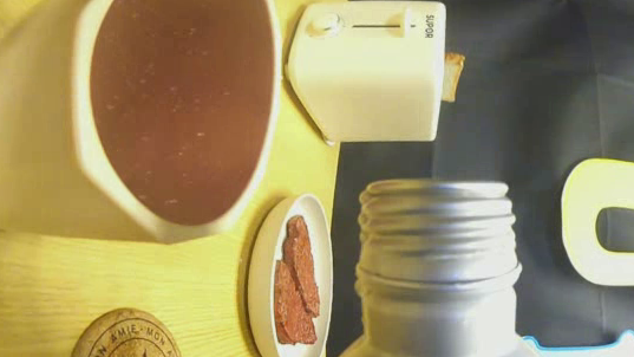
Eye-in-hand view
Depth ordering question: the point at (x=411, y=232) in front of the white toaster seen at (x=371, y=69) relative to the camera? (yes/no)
Yes.
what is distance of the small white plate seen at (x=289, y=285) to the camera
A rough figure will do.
About 0.36 m.
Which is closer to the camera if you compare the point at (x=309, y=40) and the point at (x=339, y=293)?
The point at (x=309, y=40).
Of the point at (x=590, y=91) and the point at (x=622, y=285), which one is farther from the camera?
The point at (x=590, y=91).
